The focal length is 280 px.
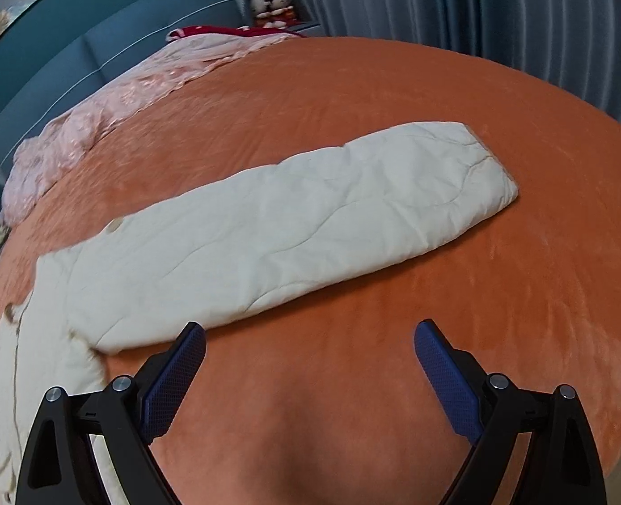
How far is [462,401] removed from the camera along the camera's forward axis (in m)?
0.067

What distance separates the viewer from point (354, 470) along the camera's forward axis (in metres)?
0.111

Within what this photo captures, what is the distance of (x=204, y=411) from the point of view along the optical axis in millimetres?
148

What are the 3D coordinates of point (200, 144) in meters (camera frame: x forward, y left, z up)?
(0.392, 0.176, 0.172)

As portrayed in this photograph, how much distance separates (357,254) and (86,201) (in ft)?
1.983

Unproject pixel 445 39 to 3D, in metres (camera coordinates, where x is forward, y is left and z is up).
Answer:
(0.835, -0.600, 0.938)

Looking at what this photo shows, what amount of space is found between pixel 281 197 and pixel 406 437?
17.6 centimetres

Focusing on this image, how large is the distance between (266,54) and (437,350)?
0.986 metres

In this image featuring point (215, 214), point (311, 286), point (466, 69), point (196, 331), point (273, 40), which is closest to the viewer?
point (196, 331)

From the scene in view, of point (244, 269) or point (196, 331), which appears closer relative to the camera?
point (196, 331)

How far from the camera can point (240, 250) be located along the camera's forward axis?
17.5 cm

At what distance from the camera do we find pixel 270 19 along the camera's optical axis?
53.80 inches

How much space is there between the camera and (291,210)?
0.185 m

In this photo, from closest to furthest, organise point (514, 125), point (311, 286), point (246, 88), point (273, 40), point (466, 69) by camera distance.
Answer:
point (311, 286)
point (514, 125)
point (466, 69)
point (246, 88)
point (273, 40)

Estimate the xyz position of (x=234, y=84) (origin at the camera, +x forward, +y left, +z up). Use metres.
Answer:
(0.587, 0.193, 0.424)

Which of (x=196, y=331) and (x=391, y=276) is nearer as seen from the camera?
(x=196, y=331)

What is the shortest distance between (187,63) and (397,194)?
4.117 feet

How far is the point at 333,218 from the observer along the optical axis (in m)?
0.172

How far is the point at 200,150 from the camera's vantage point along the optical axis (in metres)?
0.377

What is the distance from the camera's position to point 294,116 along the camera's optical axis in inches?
14.24

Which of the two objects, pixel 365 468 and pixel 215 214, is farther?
pixel 215 214

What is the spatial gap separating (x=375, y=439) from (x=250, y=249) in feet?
0.446
